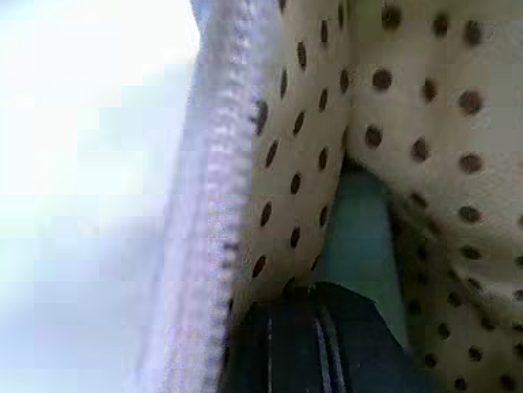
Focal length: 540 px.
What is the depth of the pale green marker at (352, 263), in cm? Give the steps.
Real span ≈ 1.5 cm
Edges: (316, 269), (393, 257)
Span in pixels = sqrt((393 - 316)^2 + (269 - 257)^2) = 78 px
Distance = focal length * real span / span in pixels = 540 * 1.5 / 78 = 10.4 cm
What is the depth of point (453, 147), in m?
0.080
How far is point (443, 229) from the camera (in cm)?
9.1
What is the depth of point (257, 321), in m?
0.072
